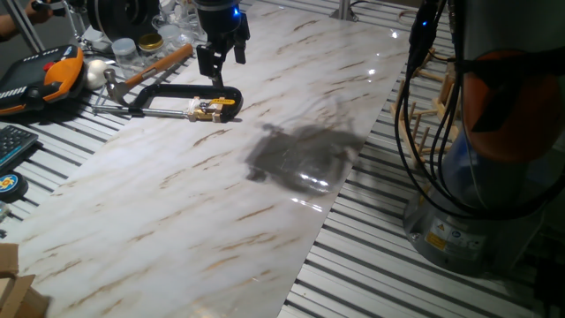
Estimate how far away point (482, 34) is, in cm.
47.5
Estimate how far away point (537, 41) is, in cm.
44.7
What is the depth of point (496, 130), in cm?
49.4
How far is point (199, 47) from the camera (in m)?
0.731
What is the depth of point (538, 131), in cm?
47.7
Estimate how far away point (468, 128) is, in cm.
52.2
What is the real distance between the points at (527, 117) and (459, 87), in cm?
8.8
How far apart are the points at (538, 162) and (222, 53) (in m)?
0.540
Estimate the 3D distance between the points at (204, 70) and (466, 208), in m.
0.523
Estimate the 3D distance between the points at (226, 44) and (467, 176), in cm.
48.3
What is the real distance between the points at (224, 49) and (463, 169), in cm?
47.3
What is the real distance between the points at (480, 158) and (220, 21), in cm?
47.5
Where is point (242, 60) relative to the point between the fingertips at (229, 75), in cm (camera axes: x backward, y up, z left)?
-1.6, 3.5, -2.4
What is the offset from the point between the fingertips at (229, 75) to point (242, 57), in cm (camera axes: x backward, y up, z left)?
-1.0, 3.9, -2.5
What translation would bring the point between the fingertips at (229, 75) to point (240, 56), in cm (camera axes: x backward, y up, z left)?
-1.1, 4.1, -2.1
